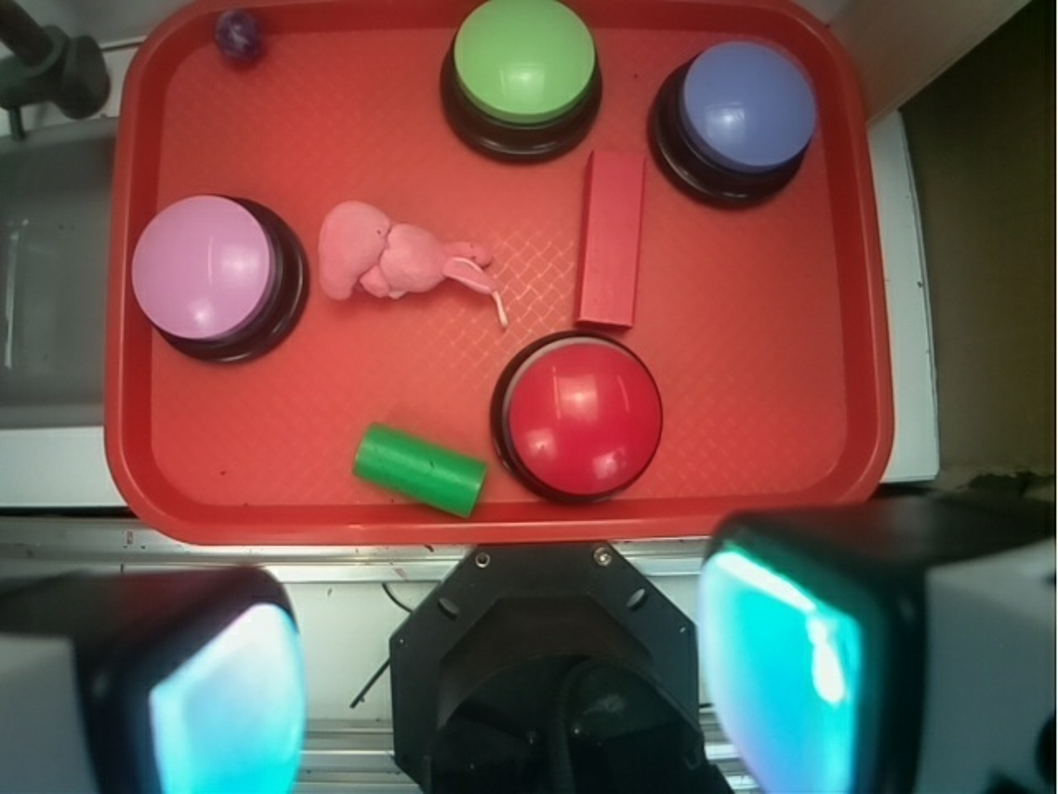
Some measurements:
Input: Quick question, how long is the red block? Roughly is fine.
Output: 0.09m
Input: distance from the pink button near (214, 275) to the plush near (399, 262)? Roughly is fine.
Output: 0.09m
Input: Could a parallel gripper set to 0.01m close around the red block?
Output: no
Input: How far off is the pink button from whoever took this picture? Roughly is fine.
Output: 0.25m
